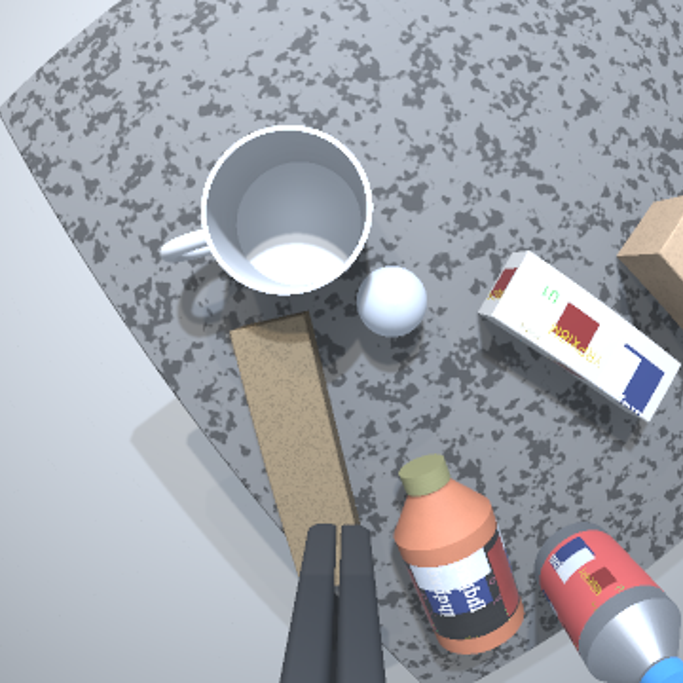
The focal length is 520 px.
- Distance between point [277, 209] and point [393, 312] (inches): 4.1 inches
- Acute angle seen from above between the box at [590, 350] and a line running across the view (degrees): 31°
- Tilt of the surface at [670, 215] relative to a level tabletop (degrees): 89°
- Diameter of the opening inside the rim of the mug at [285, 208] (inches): 3.3 inches
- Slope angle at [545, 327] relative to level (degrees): 0°
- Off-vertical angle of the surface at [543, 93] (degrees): 90°
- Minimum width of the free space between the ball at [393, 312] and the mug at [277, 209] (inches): 0.5 inches
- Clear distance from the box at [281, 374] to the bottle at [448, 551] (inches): 0.9 inches
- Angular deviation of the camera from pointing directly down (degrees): 7°
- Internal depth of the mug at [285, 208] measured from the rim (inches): 2.8 inches
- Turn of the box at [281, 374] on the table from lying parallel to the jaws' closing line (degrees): 75°
